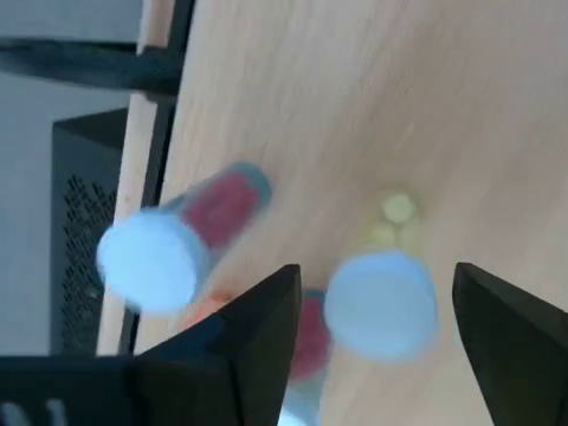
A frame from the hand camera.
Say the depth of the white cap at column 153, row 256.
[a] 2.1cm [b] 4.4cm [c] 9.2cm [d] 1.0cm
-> [c] 9.2cm
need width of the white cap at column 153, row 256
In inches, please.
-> 1.0in
